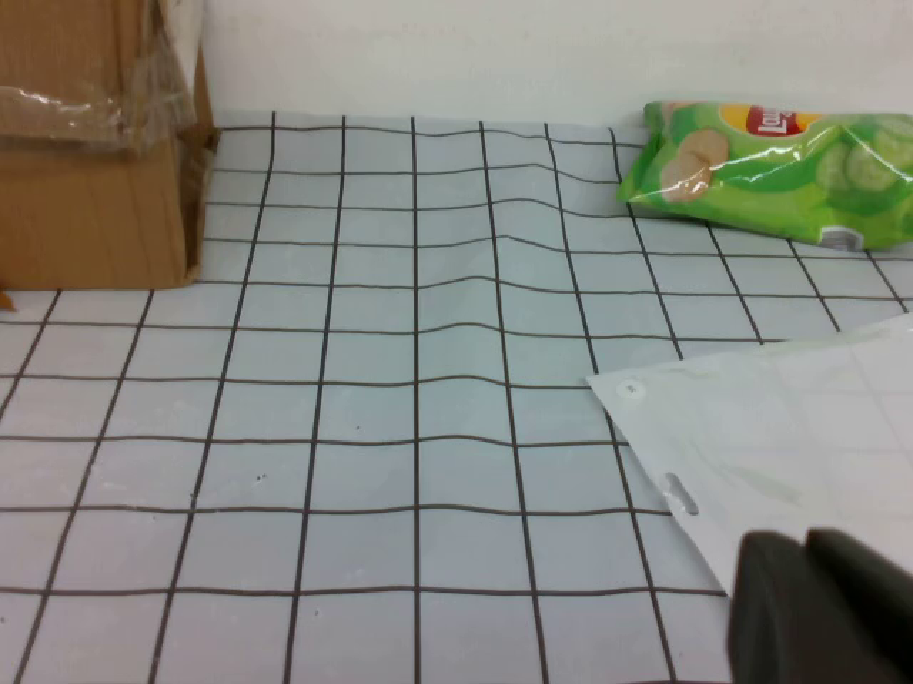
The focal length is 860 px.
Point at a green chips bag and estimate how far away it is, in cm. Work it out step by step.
Position in the image: (816, 178)
Endpoints: (764, 232), (772, 109)
Size in the image = √((772 - 764)² + (232 - 109)²) = 123 px
Real size ≈ 7.3 cm
Depth = focal length · real size / size in the image = 860 · 7.3 / 123 = 51.0 cm
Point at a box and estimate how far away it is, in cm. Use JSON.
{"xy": [111, 220], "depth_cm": 39.6}
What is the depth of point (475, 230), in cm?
49.3
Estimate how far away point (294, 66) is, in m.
0.533
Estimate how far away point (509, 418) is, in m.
0.394
